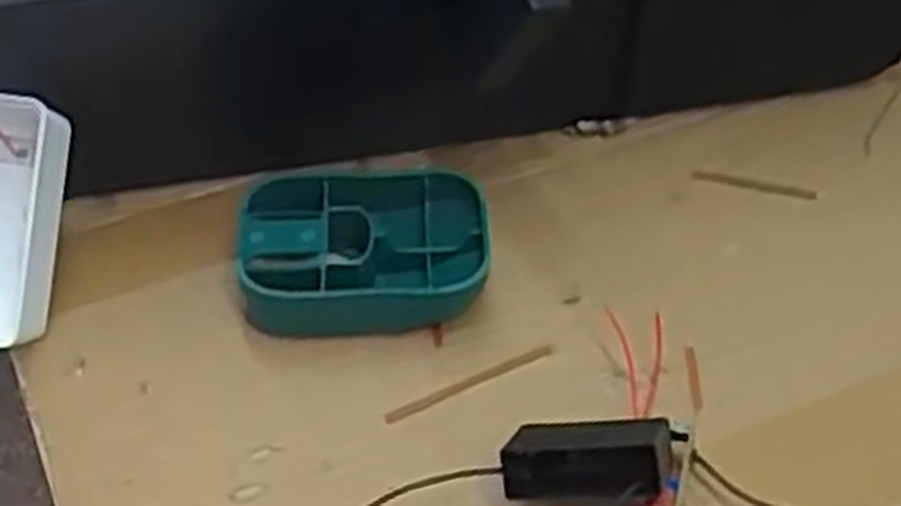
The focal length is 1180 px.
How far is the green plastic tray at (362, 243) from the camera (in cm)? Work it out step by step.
Opposite edges: (233, 258), (490, 245)
Physical span ≈ 9.8 cm
Apparent span = √((490 − 233)² + (258 − 245)²) = 257 px
Distance = focal length × physical span / apparent span = 1180 × 9.8 / 257 = 45.0 cm
